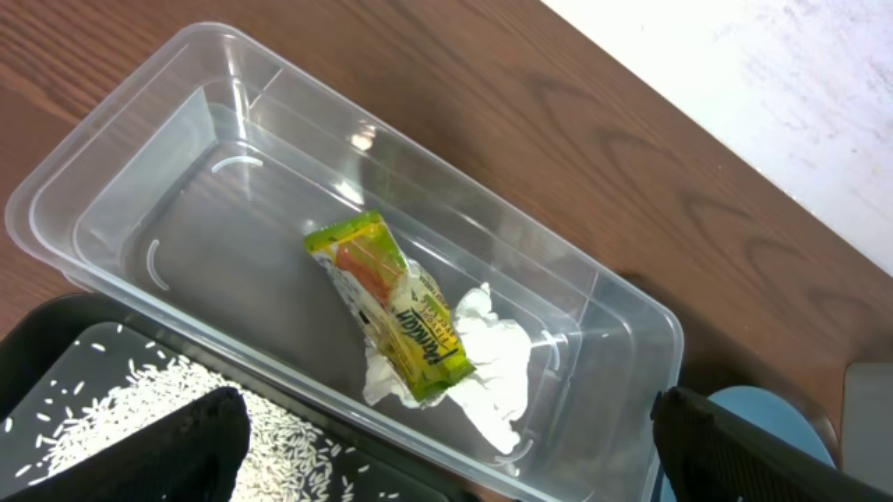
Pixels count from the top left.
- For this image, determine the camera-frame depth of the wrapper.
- 0.282 metres
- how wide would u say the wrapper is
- 0.056 metres
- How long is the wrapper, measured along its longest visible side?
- 0.128 metres
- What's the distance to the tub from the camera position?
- 0.195 metres
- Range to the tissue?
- 0.301 metres
